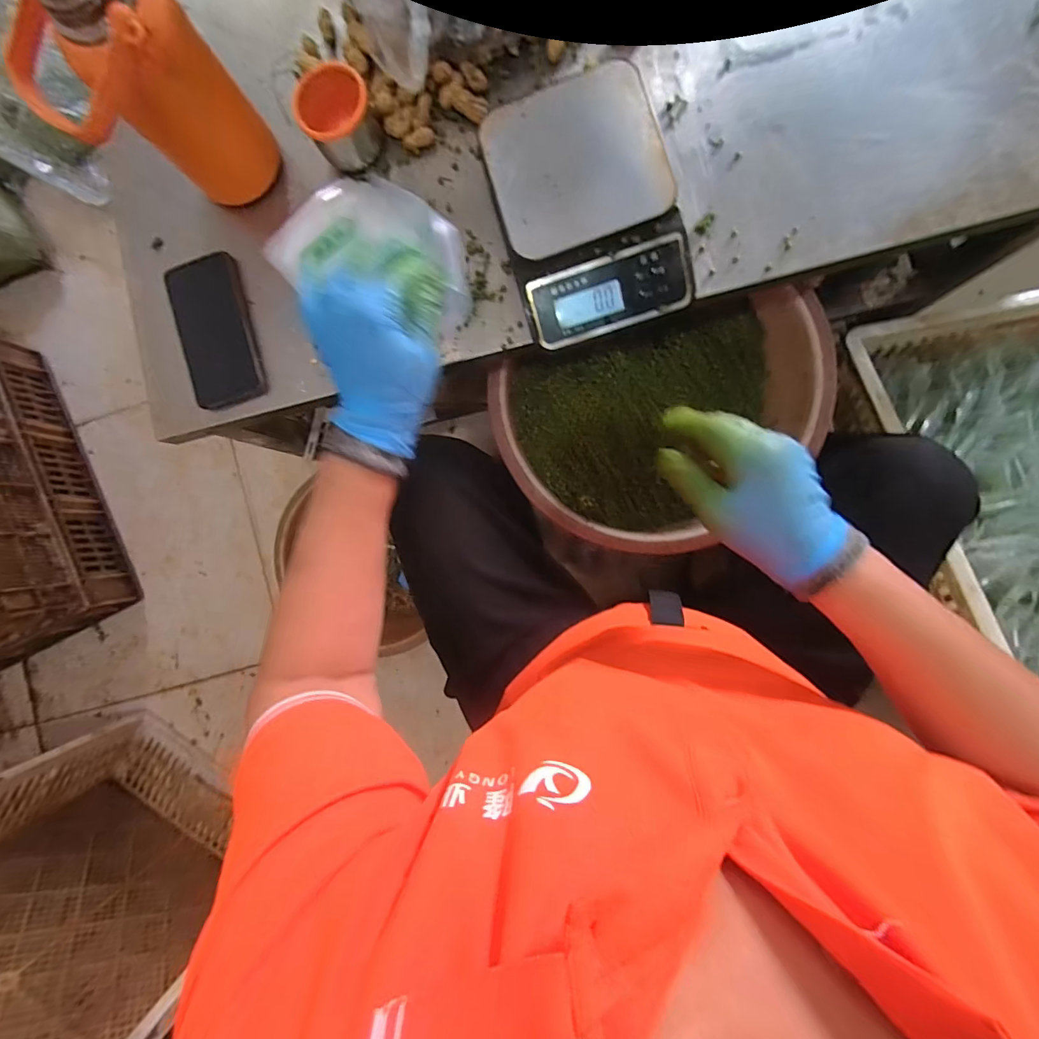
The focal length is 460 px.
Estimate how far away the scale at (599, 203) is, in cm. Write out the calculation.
Opposite edges: (552, 84), (624, 329)
Actual size parallel to the image plane: about 23.1 cm
Apparent size = sqrt((624 - 552)^2 + (329 - 84)^2) = 255 px
Distance from the camera = focal length * actual size / apparent size = 460 * 23.1 / 255 = 41.7 cm
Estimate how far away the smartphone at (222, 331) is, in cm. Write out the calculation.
Opposite edges: (196, 258), (235, 406)
Actual size parallel to the image plane: about 16.0 cm
Apparent size = sqrt((235 - 196)^2 + (406 - 258)^2) = 153 px
Distance from the camera = focal length * actual size / apparent size = 460 * 16.0 / 153 = 48.1 cm
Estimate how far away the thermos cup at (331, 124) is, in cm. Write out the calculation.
Opposite edges: (307, 70), (375, 164)
Actual size parallel to the image plane: about 11.2 cm
Apparent size = sqrt((375 - 307)^2 + (164 - 70)^2) = 116 px
Distance from the camera = focal length * actual size / apparent size = 460 * 11.2 / 116 = 44.4 cm
